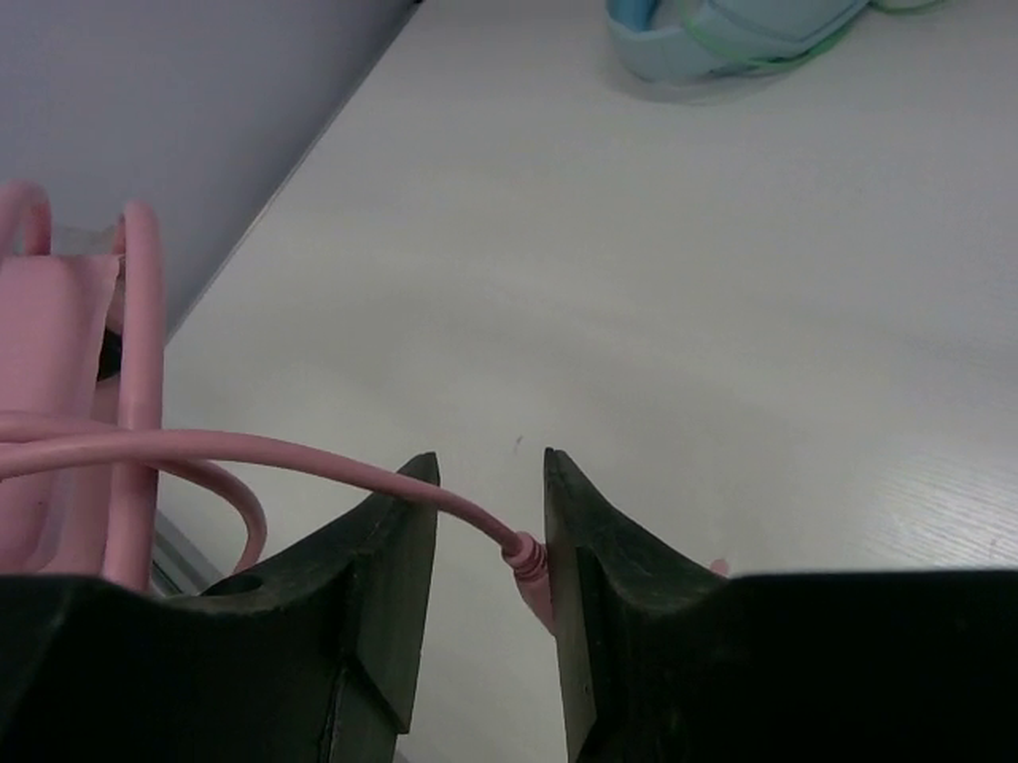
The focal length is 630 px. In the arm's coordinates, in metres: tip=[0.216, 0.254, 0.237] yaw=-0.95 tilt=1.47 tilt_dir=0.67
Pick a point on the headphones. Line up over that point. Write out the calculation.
Headphones: at (722, 35)
Spot straight below the gripper: (690, 638)
Gap right in the picture: about 0.100 m
Gap up in the picture: about 0.371 m
Picture right, in the arm's axes = (cos(yaw), sin(yaw)) = (cos(-0.95), sin(-0.95)) = (0.582, -0.813)
Picture up, in the arm's axes = (-sin(yaw), cos(yaw)) = (0.813, 0.582)
Move = gap right * picture right + gap up * picture up = 0.100 * (0.582, -0.813) + 0.371 * (0.813, 0.582) = (0.360, 0.135) m
Goal = tip + move = (0.216, 0.254) + (0.360, 0.135) = (0.576, 0.389) m
Length of the move = sqrt(0.360^2 + 0.135^2) = 0.384 m
Lined up before moving (within 0.02 m)? 0.384 >= 0.02, so no
